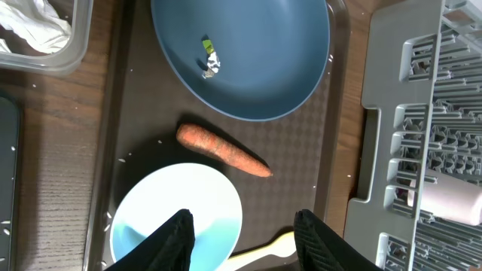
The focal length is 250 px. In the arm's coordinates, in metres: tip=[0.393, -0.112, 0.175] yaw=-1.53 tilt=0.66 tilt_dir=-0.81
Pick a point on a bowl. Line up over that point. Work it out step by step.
Bowl: at (186, 185)
Spot straight below the gripper: (154, 161)
Error right in the image ≈ 0.029 m
Error up in the image ≈ -0.024 m
Image right, in the arm's axes = (cos(yaw), sin(yaw)) = (cos(-1.53), sin(-1.53)) = (0.041, -0.999)
Image up, in the arm's axes = (-sin(yaw), cos(yaw)) = (0.999, 0.041)
Move = error right × image right + error up × image up = 0.029 × (0.041, -0.999) + (-0.024) × (0.999, 0.041) = (-0.023, -0.030) m
Target = tip + move = (0.393, -0.112) + (-0.023, -0.030) = (0.370, -0.142) m
Length of the move = √((-0.023)² + (-0.030)²) = 0.038 m
Already lined up (within 0.02 m)? 0.038 ≥ 0.02, so no
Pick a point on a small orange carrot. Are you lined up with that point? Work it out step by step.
Small orange carrot: at (196, 138)
Spot straight below the gripper: (154, 161)
Error right in the image ≈ 0.037 m
Error up in the image ≈ 0.025 m
Image right, in the arm's axes = (cos(yaw), sin(yaw)) = (cos(-1.53), sin(-1.53)) = (0.041, -0.999)
Image up, in the arm's axes = (-sin(yaw), cos(yaw)) = (0.999, 0.041)
Move = error right × image right + error up × image up = 0.037 × (0.041, -0.999) + 0.025 × (0.999, 0.041) = (0.026, -0.036) m
Target = tip + move = (0.393, -0.112) + (0.026, -0.036) = (0.419, -0.148) m
Length of the move = √(0.026² + (-0.036)²) = 0.044 m
Lined up (within 0.02 m)? 0.044 ≥ 0.02, so no
